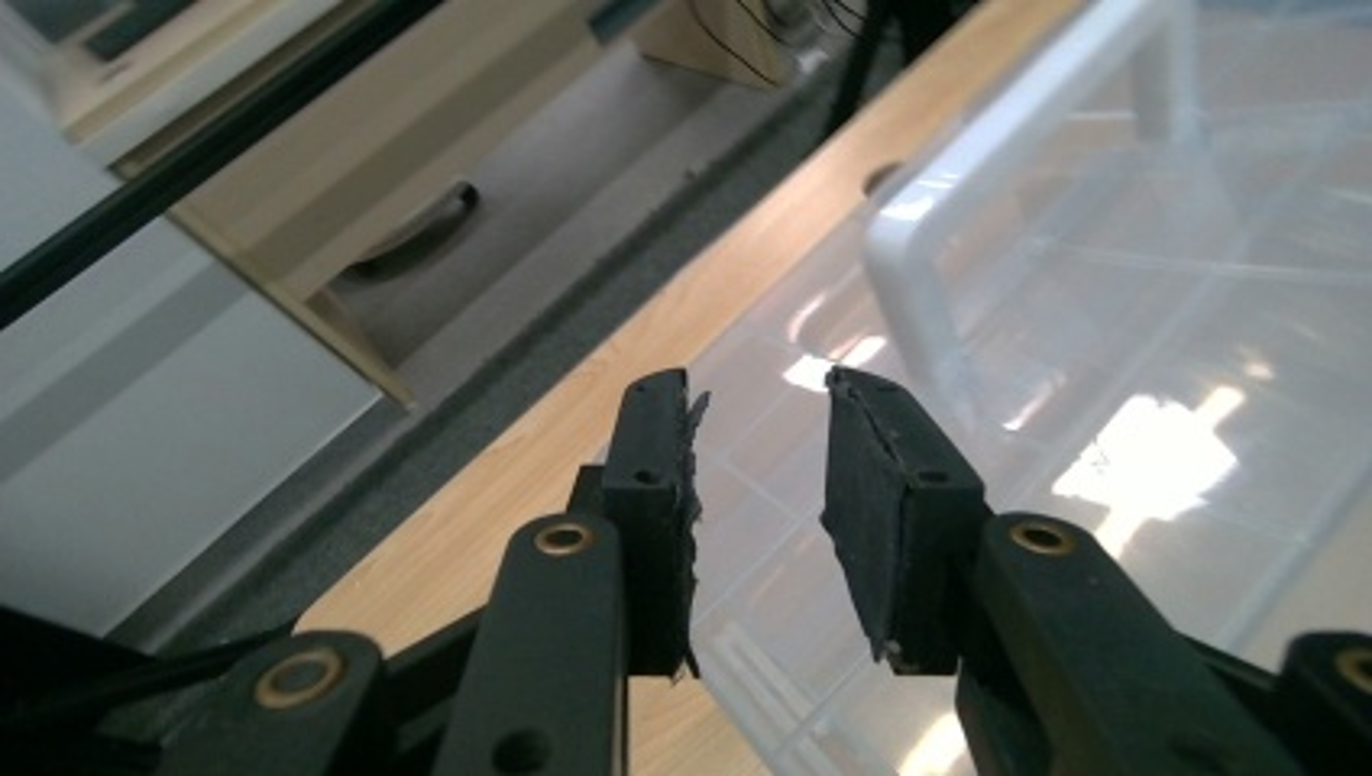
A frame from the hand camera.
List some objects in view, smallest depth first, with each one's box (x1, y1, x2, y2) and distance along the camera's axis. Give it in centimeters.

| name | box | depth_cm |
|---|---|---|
| wooden desk | [301, 0, 1081, 773] | 47.4 |
| white cabinet | [0, 71, 379, 634] | 119.1 |

